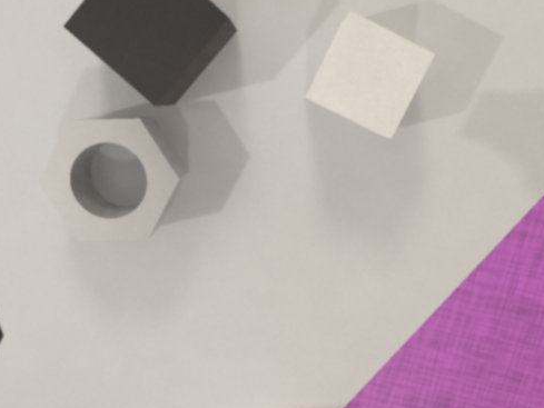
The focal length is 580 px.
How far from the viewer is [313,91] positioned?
0.557ft

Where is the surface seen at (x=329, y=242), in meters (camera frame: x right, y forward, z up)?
(0.021, 0.207, -0.014)

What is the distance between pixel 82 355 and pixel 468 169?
156 millimetres

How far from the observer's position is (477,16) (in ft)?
0.628

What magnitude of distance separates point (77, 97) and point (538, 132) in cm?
16.0

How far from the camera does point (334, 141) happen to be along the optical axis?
20.0 centimetres

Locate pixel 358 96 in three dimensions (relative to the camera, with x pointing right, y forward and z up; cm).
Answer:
(2.6, 17.0, 3.2)

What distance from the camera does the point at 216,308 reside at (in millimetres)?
212

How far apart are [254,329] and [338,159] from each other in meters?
0.070

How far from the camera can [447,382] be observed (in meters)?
0.216

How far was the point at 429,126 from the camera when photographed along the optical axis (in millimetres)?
198

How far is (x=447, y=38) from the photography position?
19.3cm

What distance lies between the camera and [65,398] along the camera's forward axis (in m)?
0.219

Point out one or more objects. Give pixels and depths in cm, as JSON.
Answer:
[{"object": "block", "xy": [150, 25], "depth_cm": 16.3}, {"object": "cube", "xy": [369, 75], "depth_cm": 16.9}]
